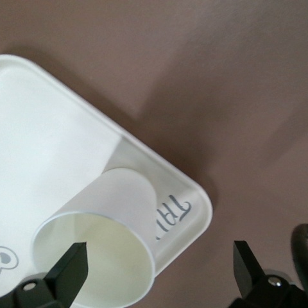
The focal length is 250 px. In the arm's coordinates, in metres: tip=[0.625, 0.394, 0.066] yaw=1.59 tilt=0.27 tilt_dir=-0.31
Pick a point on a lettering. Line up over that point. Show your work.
Lettering: pixel (172, 215)
Going straight down, the gripper lands at: (160, 245)
Offset right in the image: about 0.002 m
Offset up in the image: about -0.019 m (as if seen from straight overhead; perspective puts the point's pixel above the landing spot)
Image right, in the arm's axes = (cos(yaw), sin(yaw)) = (cos(1.59), sin(1.59)) = (-0.019, 1.000)
Image up, in the arm's axes = (-sin(yaw), cos(yaw)) = (-1.000, -0.019)
Move = offset right * image right + offset up * image up = 0.002 * (-0.019, 1.000) + (-0.019) * (-1.000, -0.019) = (0.019, 0.002) m
New position = tip + move = (0.625, 0.394) + (0.019, 0.002) = (0.644, 0.396) m
Distance to move = sqrt(0.019^2 + 0.002^2) = 0.019 m
Lined up already (within 0.02 m)? 0.019 < 0.02, so yes
